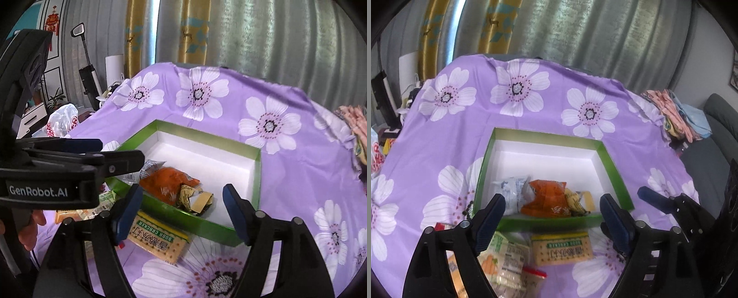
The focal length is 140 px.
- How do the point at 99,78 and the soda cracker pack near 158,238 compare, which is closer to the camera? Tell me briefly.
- The soda cracker pack near 158,238, it seems.
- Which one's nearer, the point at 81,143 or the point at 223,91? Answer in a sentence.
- The closer one is the point at 81,143.
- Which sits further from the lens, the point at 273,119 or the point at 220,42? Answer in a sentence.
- The point at 220,42 is further.
